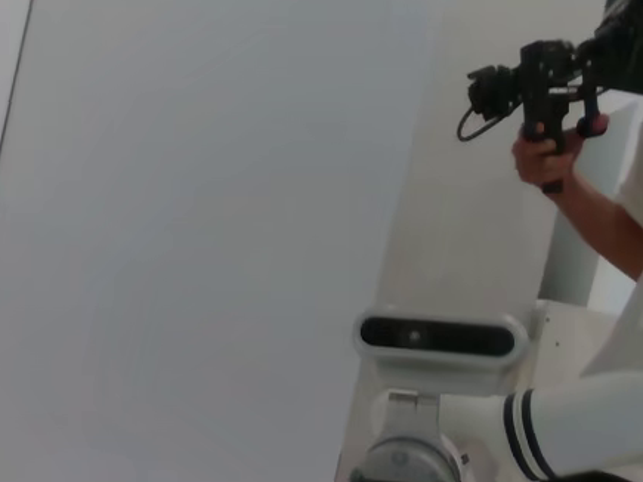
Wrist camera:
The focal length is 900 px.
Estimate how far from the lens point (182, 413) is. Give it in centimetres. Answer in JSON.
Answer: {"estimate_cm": 84}
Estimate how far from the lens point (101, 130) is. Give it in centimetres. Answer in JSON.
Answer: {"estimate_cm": 85}
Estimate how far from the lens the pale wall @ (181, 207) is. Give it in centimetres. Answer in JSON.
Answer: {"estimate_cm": 85}
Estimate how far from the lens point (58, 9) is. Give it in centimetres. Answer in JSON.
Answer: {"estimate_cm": 85}
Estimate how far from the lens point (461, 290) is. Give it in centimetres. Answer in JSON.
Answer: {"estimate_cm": 175}
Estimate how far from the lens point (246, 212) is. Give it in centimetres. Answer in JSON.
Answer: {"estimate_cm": 86}
